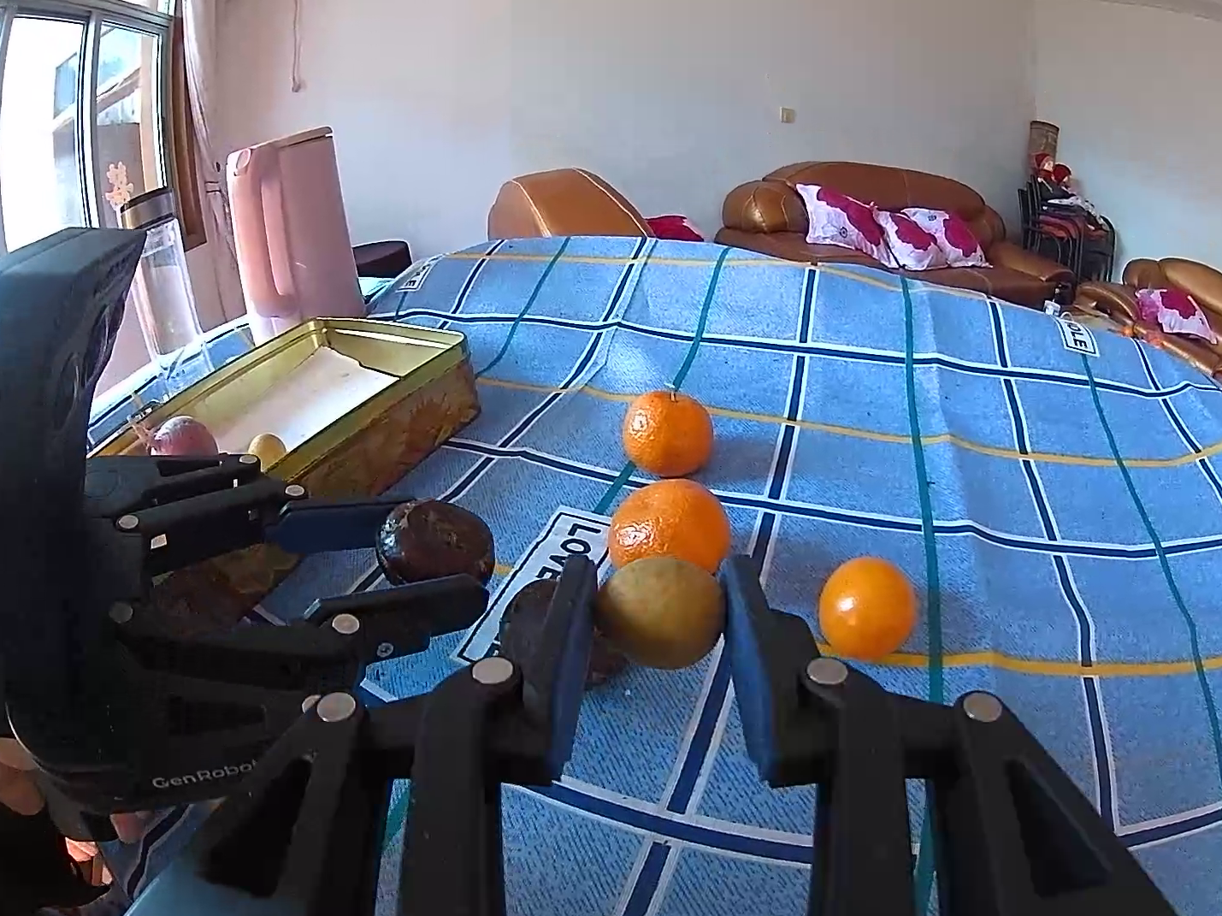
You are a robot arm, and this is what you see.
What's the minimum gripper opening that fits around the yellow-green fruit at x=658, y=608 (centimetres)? 2.6 cm
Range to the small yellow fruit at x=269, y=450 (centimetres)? 25.5 cm
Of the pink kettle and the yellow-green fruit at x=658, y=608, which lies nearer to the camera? The yellow-green fruit
